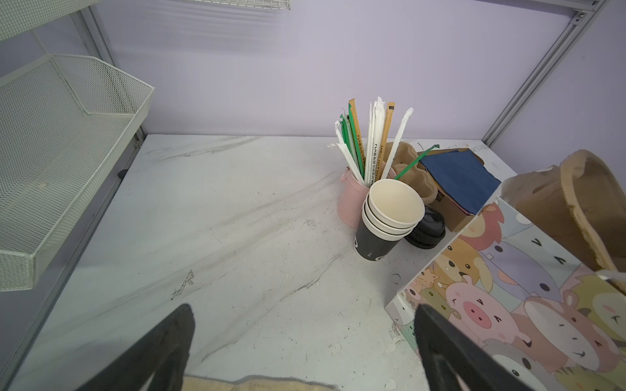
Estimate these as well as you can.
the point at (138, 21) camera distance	47.0 centimeters
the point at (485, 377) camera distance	6.2 centimeters
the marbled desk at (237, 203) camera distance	48.7 centimeters
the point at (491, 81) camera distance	69.1 centimeters
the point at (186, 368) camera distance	29.5 centimeters
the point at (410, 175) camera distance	54.0 centimeters
